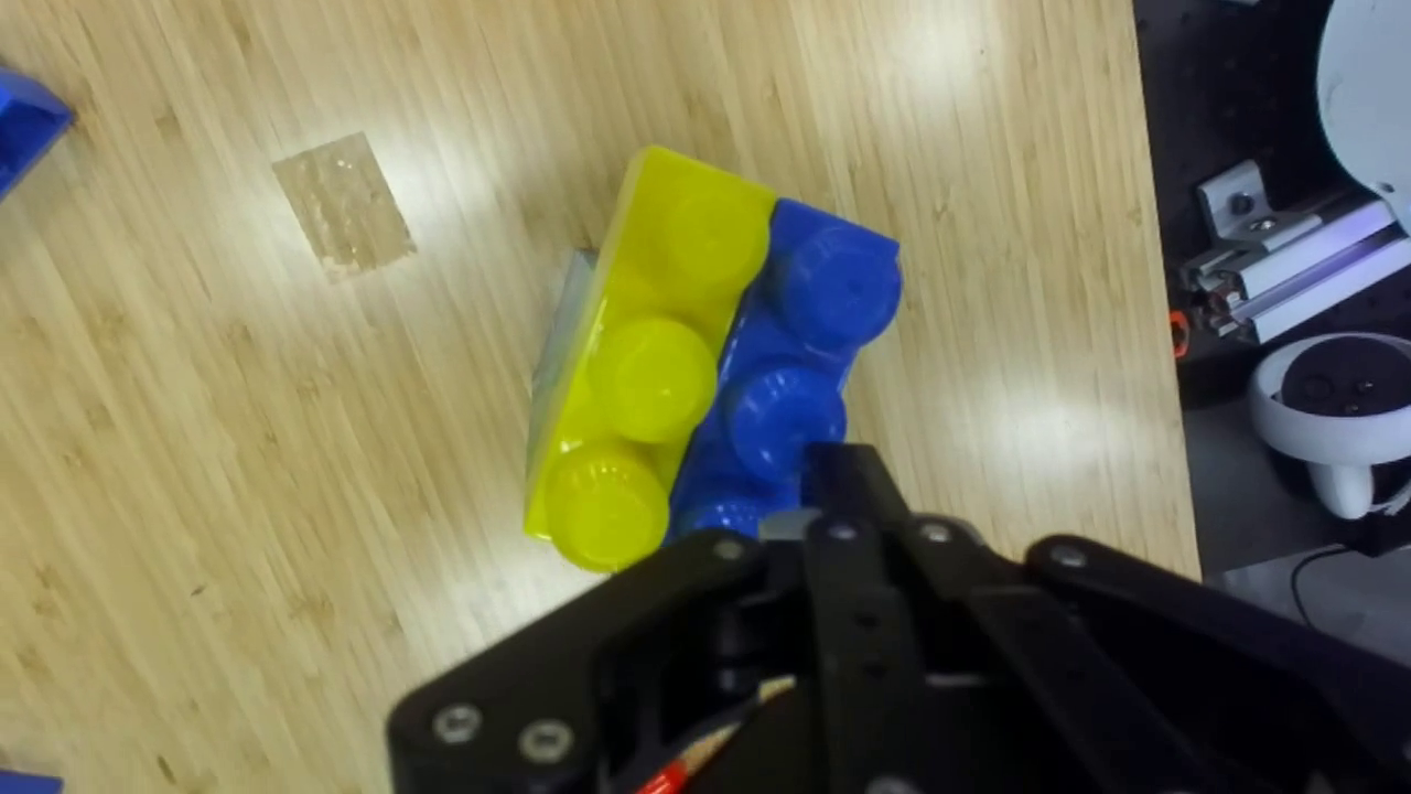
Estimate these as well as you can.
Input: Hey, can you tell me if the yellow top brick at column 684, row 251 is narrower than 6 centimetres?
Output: yes
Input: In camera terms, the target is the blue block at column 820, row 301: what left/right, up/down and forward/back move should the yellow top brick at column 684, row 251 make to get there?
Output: 2.9 centimetres right / 1.0 centimetres down / 0.2 centimetres forward
